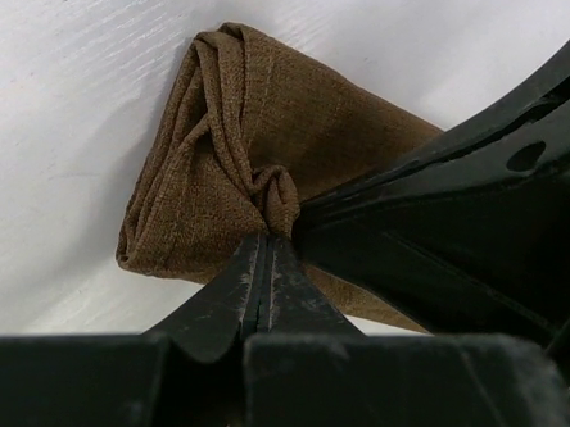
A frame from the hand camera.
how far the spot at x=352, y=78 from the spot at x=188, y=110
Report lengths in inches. 3.1 in
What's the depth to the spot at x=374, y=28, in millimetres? 198 mm
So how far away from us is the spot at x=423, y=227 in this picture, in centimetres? 13.0 cm
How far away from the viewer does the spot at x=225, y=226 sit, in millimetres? 147 mm
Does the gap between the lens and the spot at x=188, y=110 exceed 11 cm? Yes
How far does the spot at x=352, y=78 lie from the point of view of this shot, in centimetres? 20.0 cm
